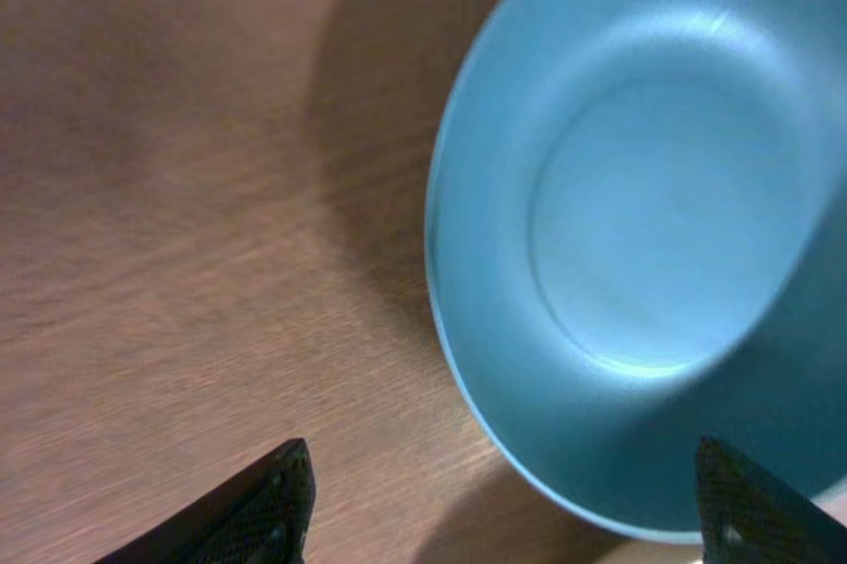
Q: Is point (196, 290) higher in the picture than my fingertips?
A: yes
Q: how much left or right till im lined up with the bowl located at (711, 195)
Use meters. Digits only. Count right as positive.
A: 0.087
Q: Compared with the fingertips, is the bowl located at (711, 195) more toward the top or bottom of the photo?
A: top
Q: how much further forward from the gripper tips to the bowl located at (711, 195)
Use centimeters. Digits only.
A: 12.9
